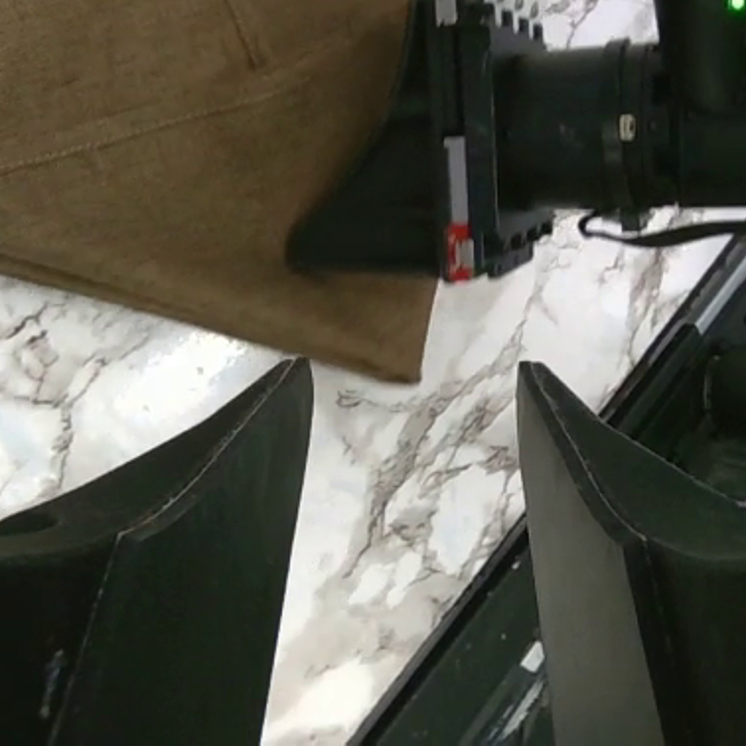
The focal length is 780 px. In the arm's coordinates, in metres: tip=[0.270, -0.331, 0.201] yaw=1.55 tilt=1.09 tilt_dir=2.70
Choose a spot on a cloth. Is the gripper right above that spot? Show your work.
Cloth: pixel (166, 74)
Going straight down, the gripper lands at: (131, 356)
Offset right in the image ≈ 0.008 m
Offset up in the image ≈ 0.109 m
Image right, in the arm's axes = (cos(yaw), sin(yaw)) = (cos(1.55), sin(1.55)) = (0.021, 1.000)
Image up, in the arm's axes = (-sin(yaw), cos(yaw)) = (-1.000, 0.021)
Move = offset right · image right + offset up · image up = 0.008 · (0.021, 1.000) + 0.109 · (-1.000, 0.021) = (-0.109, 0.010) m
Target = tip + move = (0.270, -0.331) + (-0.109, 0.010) = (0.161, -0.321) m
Distance to move = √((-0.109)² + 0.010²) = 0.109 m
Lined up (within 0.02 m)? 0.109 ≥ 0.02, so no
